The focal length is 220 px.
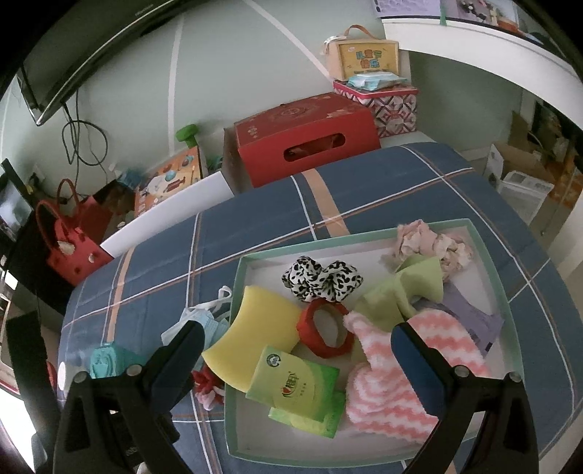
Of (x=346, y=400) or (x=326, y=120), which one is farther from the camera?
(x=326, y=120)

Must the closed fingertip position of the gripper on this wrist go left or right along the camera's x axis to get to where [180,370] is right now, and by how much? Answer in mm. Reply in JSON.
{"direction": "left", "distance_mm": 50}

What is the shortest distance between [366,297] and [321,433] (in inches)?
5.38

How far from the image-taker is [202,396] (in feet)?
0.612

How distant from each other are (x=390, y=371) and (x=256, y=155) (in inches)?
18.38

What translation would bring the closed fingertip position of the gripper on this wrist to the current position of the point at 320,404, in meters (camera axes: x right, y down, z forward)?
(0.018, 0.075, 0.014)

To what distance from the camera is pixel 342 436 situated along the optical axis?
0.156 m

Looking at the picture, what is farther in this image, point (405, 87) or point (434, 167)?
point (405, 87)

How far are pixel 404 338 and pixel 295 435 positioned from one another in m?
0.163

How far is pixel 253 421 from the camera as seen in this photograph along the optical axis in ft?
0.596

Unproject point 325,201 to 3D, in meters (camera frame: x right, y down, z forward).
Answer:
(0.047, -0.084, 0.333)

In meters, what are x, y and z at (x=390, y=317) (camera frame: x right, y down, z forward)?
(0.088, 0.057, 0.191)

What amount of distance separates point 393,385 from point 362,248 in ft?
0.533

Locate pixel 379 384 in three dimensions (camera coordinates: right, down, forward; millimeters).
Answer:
(56, 84, 124)

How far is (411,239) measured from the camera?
21.8 cm

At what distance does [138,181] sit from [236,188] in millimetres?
420

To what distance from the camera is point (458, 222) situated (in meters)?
0.216

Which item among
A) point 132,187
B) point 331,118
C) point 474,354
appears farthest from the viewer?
point 132,187

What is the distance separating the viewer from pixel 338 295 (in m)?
0.202

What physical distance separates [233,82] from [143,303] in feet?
2.063

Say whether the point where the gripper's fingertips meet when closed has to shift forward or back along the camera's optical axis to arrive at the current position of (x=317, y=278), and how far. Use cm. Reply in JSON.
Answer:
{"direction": "forward", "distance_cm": 4.9}

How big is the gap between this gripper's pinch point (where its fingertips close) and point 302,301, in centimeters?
11.0

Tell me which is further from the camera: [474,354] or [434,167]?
[434,167]

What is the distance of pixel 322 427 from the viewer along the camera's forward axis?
149 mm

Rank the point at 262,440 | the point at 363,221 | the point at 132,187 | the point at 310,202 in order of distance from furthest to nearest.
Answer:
the point at 132,187 > the point at 310,202 > the point at 363,221 > the point at 262,440

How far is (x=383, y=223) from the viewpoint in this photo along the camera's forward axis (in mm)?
279

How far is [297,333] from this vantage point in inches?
7.73
